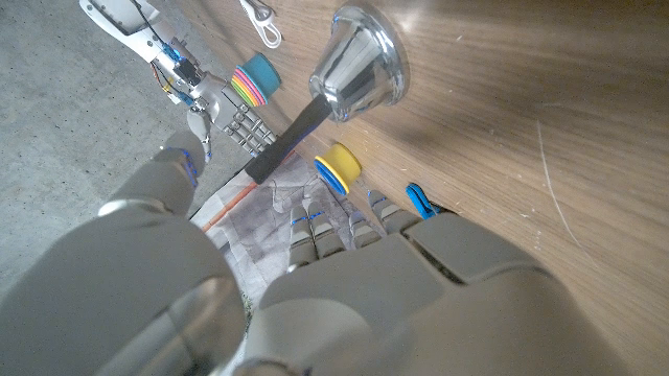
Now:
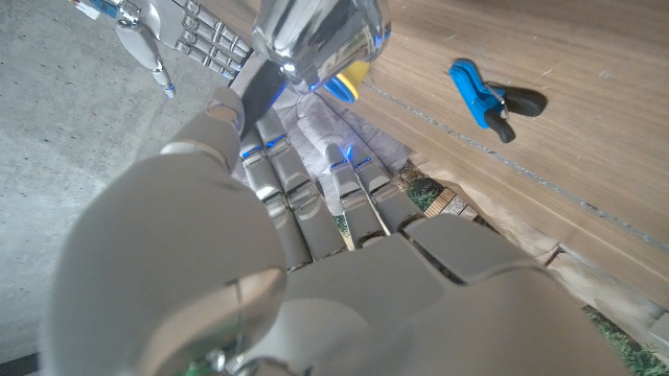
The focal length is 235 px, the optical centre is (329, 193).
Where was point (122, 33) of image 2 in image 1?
[190, 115]
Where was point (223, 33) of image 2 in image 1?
[260, 127]
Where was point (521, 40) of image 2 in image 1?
[438, 181]
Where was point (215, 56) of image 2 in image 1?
[249, 140]
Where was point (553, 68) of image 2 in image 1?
[459, 201]
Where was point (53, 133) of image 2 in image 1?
[96, 167]
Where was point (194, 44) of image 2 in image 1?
[237, 130]
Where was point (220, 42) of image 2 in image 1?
[256, 132]
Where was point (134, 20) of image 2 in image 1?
[201, 109]
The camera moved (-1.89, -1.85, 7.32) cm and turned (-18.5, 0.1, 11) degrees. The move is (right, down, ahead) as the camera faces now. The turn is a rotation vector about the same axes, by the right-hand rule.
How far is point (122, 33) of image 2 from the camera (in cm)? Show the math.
In image 1: (190, 115)
Lens distortion: small, but non-square pixels can throw off triangulation
Depth ≈ 34.6 cm
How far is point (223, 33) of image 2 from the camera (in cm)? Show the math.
In image 1: (260, 127)
Lens distortion: small, but non-square pixels can throw off triangulation
Depth ≈ 42.0 cm
